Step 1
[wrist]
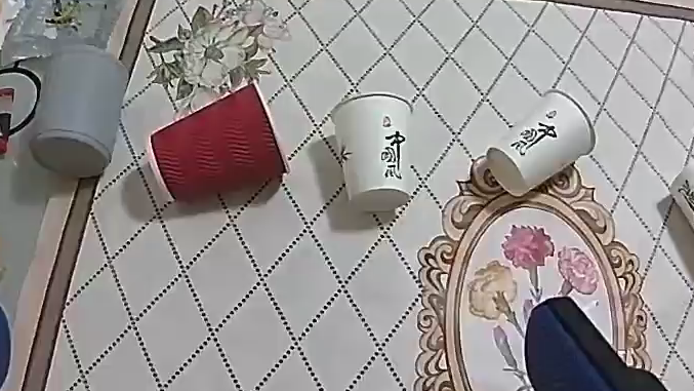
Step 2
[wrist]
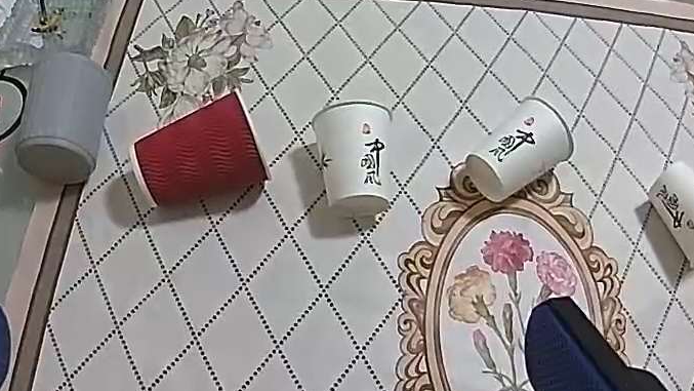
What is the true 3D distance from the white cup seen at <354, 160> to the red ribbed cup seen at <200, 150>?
Looks like 13.1cm.
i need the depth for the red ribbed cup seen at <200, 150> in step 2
53.2cm from the camera.
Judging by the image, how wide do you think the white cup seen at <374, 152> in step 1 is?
Maybe 6.1cm.
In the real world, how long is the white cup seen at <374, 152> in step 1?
I'd guess 10.3cm.
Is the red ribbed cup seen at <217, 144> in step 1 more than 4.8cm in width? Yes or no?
yes
